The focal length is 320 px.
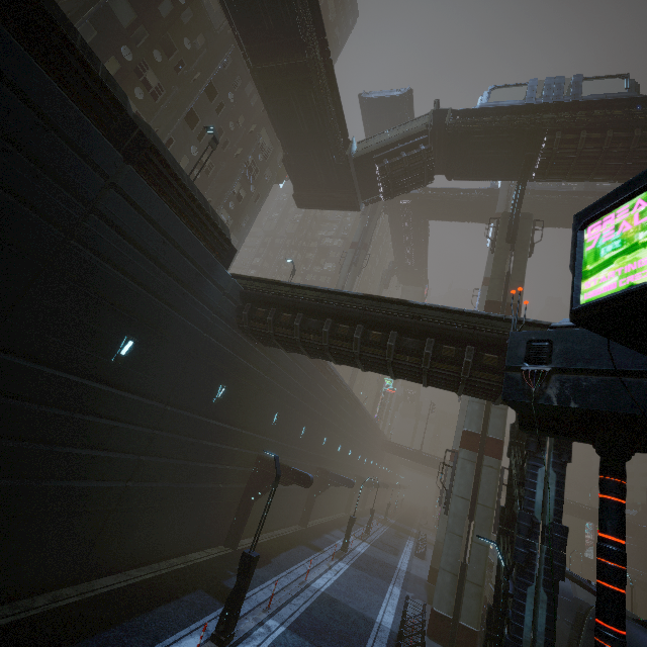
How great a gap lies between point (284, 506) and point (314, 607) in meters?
10.9

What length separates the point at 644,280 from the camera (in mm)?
2324

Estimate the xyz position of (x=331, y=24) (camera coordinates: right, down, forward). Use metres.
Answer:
(0.92, -36.42, 39.44)

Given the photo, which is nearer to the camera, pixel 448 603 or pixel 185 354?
pixel 185 354

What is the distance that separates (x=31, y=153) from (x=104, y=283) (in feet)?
11.2

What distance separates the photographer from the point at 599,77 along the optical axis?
20578mm

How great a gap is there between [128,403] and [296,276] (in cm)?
5745

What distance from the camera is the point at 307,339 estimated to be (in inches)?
543

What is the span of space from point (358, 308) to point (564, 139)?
62.5 ft

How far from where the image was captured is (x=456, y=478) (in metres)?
18.3

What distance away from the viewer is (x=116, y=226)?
948cm

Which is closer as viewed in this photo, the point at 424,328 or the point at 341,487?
the point at 424,328

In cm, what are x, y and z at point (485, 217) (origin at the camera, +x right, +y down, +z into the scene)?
(2193, -1428, 4372)

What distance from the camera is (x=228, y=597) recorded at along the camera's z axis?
34.3 ft

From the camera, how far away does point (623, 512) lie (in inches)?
159

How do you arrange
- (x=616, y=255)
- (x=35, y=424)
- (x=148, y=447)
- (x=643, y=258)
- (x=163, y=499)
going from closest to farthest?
(x=643, y=258) → (x=616, y=255) → (x=35, y=424) → (x=148, y=447) → (x=163, y=499)

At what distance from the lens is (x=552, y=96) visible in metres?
20.8

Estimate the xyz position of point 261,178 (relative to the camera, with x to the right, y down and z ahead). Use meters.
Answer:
(-5.85, -13.64, 30.42)

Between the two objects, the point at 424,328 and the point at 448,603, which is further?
the point at 448,603

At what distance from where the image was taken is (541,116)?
20609mm

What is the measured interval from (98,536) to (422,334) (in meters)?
13.2

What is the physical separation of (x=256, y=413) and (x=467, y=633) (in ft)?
48.3

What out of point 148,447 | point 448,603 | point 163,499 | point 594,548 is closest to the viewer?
point 148,447
